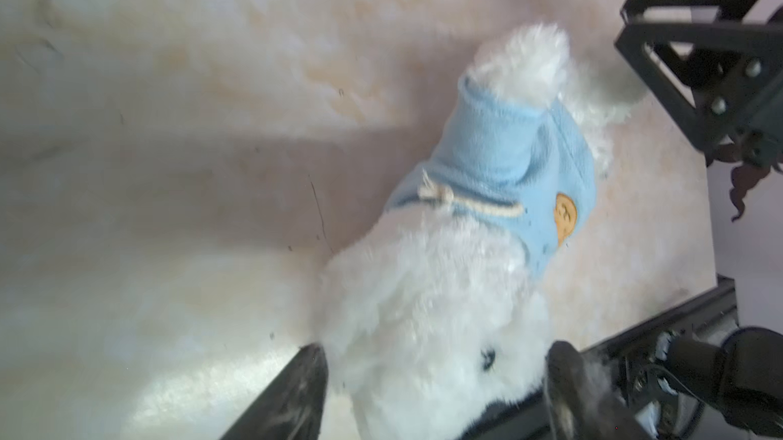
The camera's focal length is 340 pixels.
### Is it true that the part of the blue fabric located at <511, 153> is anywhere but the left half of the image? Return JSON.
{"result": "yes"}

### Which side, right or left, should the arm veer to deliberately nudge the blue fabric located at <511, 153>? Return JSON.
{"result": "right"}

